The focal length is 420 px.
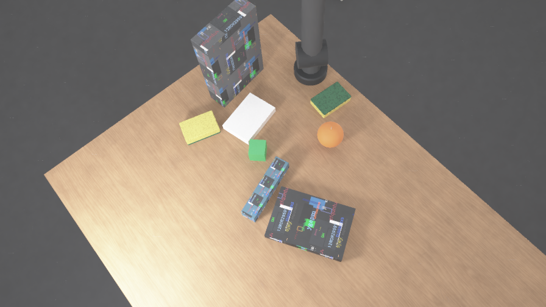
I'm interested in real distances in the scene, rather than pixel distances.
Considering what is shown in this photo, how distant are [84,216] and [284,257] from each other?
1.886 ft

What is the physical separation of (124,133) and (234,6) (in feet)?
1.68

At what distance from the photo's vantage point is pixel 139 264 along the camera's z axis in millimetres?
1123

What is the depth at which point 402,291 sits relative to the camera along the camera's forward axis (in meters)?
1.06

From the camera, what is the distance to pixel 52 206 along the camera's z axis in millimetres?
2016

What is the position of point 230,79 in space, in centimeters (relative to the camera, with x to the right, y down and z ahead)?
(-12.5, -21.5, 122.4)

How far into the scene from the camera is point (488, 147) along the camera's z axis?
2022 millimetres

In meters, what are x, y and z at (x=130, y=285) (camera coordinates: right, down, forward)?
(-0.372, 0.345, 1.102)

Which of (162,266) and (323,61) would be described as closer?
(162,266)

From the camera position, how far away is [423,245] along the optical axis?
110.5cm

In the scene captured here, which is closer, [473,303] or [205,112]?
[473,303]

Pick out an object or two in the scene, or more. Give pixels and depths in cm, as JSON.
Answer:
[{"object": "sponge", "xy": [199, 127], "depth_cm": 124.6}, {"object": "box", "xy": [265, 189], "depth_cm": 115.2}]

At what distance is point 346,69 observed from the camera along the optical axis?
2242mm

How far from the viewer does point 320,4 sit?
1043 millimetres

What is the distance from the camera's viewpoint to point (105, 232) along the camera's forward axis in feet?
3.81

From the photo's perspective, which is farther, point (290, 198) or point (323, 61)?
point (323, 61)

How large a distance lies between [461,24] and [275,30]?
55.32 inches

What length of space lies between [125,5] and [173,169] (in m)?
1.69
